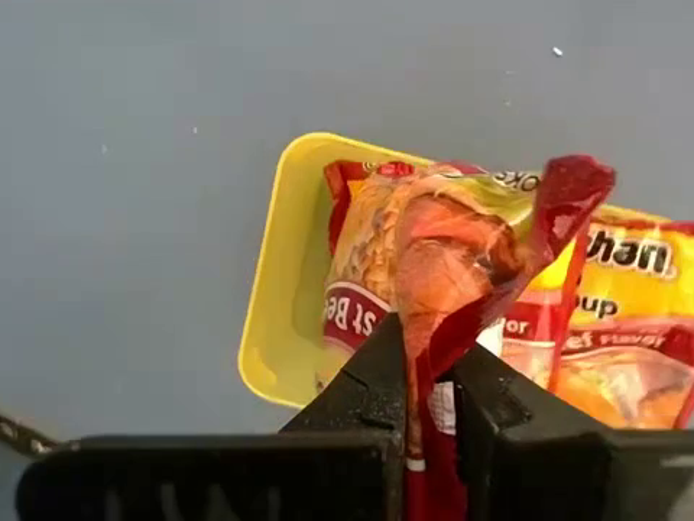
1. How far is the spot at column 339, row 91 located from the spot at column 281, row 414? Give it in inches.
approx. 7.7 inches
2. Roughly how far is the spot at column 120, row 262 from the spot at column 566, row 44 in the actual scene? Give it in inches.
approx. 11.2 inches
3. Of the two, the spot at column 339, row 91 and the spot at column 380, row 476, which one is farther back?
the spot at column 339, row 91
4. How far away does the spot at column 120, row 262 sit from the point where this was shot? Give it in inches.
approx. 11.6 inches
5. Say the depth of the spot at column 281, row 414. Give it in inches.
approx. 11.7 inches
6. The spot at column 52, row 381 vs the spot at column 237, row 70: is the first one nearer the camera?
no
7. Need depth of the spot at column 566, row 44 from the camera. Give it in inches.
approx. 9.5 inches
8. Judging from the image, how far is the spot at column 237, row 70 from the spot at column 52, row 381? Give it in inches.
approx. 9.1 inches
